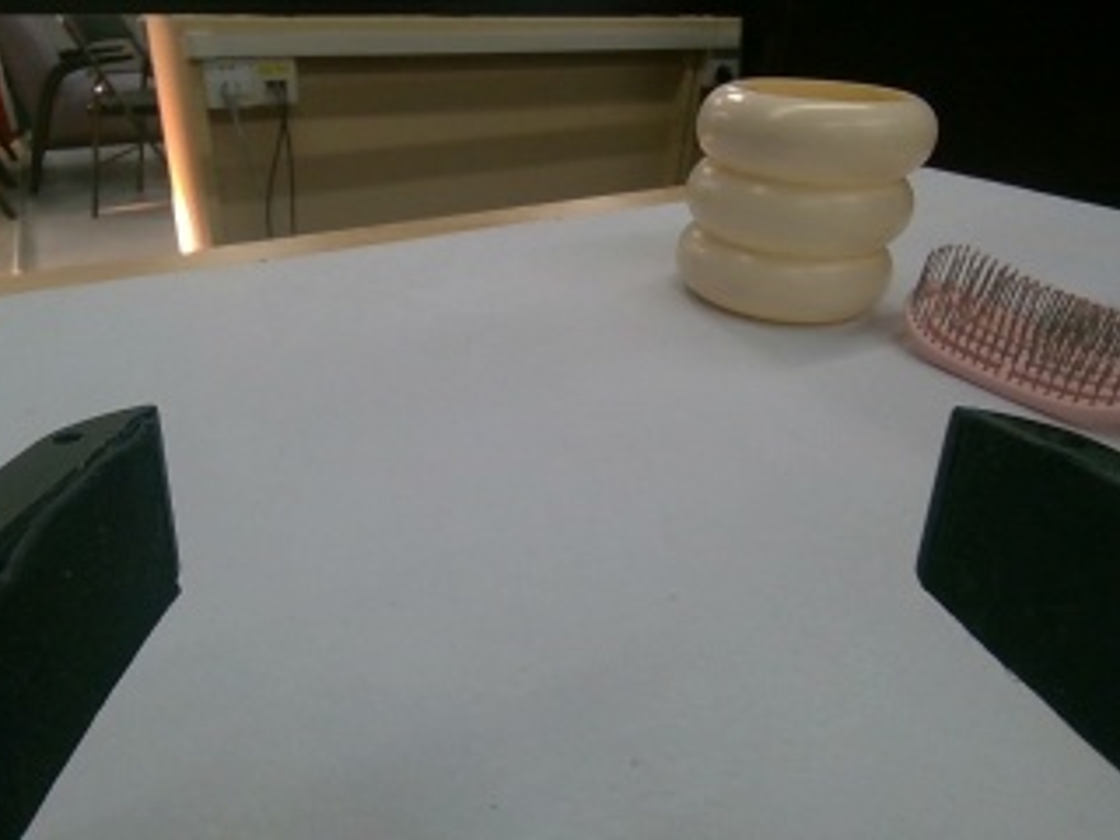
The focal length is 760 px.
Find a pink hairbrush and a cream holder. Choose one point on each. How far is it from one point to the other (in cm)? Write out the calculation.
Pink hairbrush: pixel (1100, 365), depth ≈ 30.3 cm
Cream holder: pixel (813, 145), depth ≈ 31.7 cm
Difference in the image plane ≈ 14.4 cm
Depth difference = 31.7 - 30.3 = 1.4 cm
Distance = √(difference in the image plane² + depth difference²) = √(14.4² + 1.4²) = 14.5 cm
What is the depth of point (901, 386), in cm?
31.0
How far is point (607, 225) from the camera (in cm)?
50.1
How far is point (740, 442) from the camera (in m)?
0.271
